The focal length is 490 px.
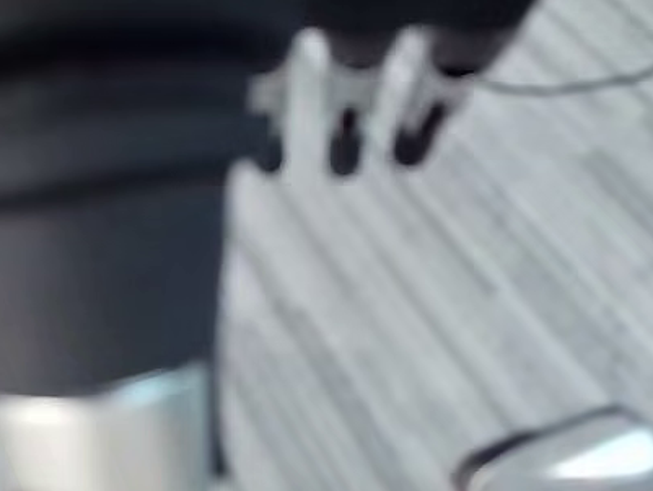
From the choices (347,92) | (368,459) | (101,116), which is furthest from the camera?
(368,459)

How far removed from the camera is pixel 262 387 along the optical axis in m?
0.686

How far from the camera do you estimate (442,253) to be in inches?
27.78

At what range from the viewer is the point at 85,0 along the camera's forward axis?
41 mm

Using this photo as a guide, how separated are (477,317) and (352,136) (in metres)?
0.544

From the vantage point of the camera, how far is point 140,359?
0.054m

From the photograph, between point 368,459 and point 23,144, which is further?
point 368,459

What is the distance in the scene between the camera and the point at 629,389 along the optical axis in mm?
617

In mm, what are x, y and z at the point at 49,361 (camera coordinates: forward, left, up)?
(58, 35, -15)

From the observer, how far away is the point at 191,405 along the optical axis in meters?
0.057

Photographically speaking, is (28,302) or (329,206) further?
(329,206)

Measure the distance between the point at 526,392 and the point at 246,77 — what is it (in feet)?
2.153

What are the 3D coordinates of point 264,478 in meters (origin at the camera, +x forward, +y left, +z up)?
(0.641, 0.083, -0.316)

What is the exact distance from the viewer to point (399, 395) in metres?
0.649

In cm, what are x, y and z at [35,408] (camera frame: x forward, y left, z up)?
(5.9, 3.8, -2.1)

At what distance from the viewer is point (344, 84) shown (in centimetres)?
15.4

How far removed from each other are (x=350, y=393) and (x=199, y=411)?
630 millimetres

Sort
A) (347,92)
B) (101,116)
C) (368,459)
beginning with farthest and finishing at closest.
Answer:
1. (368,459)
2. (347,92)
3. (101,116)

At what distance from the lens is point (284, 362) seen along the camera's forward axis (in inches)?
27.24

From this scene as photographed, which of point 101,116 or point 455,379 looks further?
point 455,379

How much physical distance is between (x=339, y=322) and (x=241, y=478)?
0.256 m

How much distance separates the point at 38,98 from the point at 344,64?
10.3cm

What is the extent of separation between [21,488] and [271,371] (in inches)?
25.64
